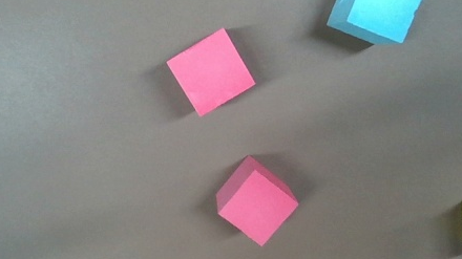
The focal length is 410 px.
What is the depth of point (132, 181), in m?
0.457
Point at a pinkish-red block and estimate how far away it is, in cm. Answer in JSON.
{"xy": [256, 201], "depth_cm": 40.9}
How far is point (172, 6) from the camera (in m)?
0.411
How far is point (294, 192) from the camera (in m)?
0.474
